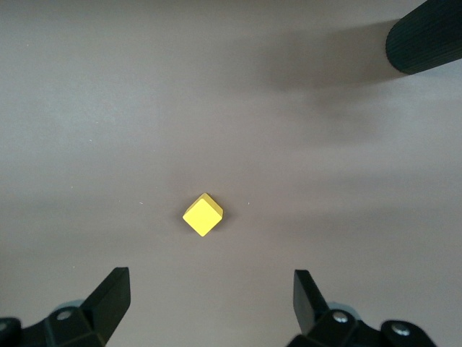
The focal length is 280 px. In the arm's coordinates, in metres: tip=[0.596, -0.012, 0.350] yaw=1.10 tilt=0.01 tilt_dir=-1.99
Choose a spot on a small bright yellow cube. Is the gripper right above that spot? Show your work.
Small bright yellow cube: pixel (204, 213)
Spot straight below the gripper: (227, 184)
Offset right in the image ≈ -0.039 m
Offset up in the image ≈ -0.039 m
Image right, in the arm's axes = (cos(yaw), sin(yaw)) = (cos(1.10), sin(1.10)) = (0.454, 0.891)
Image up, in the arm's axes = (-sin(yaw), cos(yaw)) = (-0.891, 0.454)
Move = offset right * image right + offset up * image up = -0.039 * (0.454, 0.891) + (-0.039) * (-0.891, 0.454) = (0.017, -0.052) m
Goal = tip + move = (0.596, -0.012) + (0.017, -0.052) = (0.613, -0.064) m
Length of the move = sqrt(0.017^2 + (-0.052)^2) = 0.055 m
Lined up (within 0.02 m)? 0.055 >= 0.02, so no
